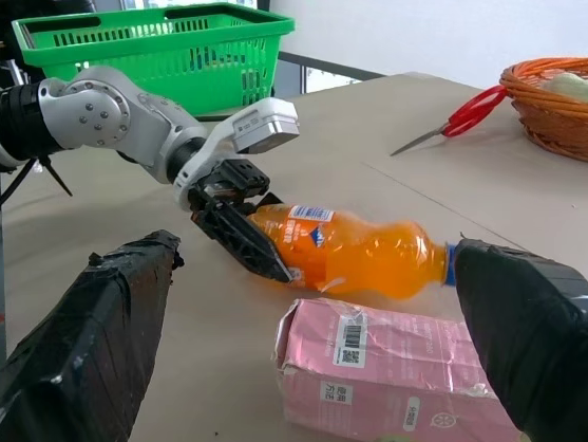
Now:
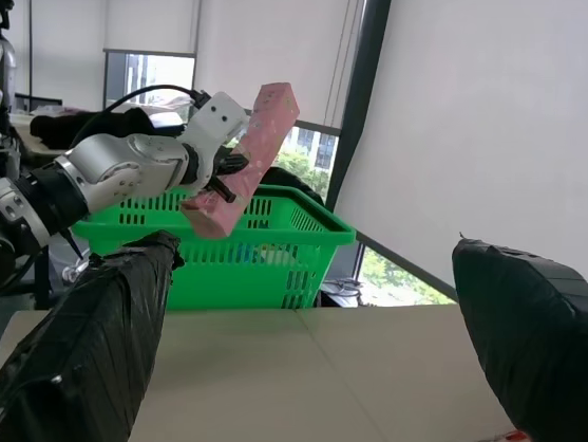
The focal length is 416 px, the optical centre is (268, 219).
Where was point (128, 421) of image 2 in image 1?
on the gripper
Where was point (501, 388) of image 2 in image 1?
on the gripper
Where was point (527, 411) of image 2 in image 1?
on the gripper
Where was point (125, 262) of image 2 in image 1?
on the gripper
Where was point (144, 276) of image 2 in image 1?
on the gripper
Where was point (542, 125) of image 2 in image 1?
out of view
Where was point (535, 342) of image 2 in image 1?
on the gripper
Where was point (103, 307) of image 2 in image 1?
on the gripper
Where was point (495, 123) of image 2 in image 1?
out of view
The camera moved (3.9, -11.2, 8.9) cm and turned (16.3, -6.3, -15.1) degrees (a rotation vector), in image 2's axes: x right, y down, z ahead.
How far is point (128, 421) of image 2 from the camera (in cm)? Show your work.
Same point in image 1: it moves with the camera, so can't triangulate
Depth by eye: about 7.3 cm
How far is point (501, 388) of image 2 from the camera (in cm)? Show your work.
Same point in image 1: it moves with the camera, so can't triangulate
Depth by eye: about 8.0 cm
